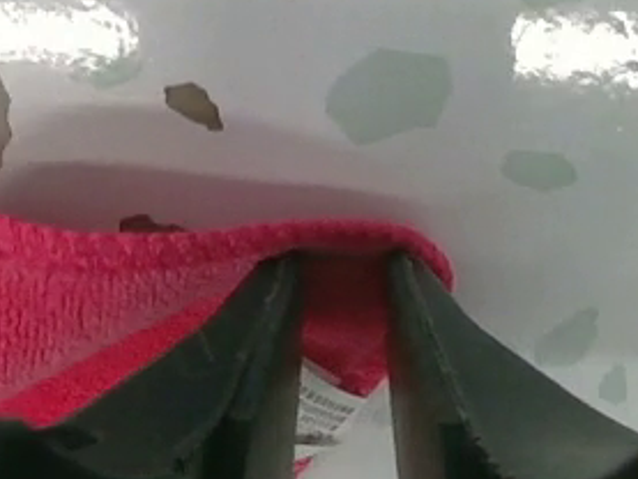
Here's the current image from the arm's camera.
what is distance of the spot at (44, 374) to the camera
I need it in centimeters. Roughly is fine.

It's about 15 cm away.

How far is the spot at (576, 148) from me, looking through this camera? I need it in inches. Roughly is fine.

6 in.

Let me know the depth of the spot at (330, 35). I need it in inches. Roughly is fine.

Depth: 5 in.

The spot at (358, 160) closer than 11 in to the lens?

Yes

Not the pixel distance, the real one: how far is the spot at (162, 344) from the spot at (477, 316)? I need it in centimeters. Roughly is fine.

About 5 cm apart.

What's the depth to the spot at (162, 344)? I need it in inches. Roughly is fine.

Close to 6 in.

